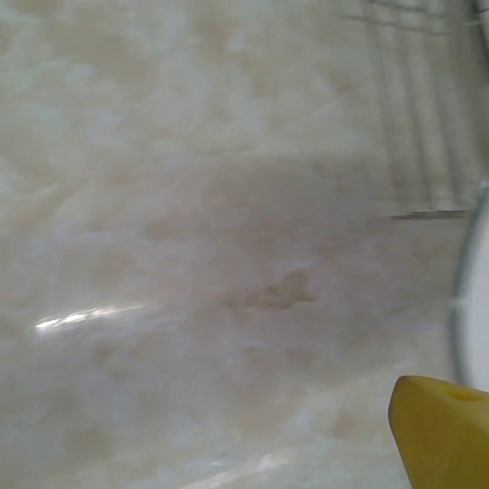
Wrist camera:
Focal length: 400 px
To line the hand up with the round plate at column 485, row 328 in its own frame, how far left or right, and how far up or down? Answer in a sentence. Move the gripper 11.0 centimeters right and 2.0 centimeters down.
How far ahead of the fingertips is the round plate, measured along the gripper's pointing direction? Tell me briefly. Roughly 5.1 centimeters.
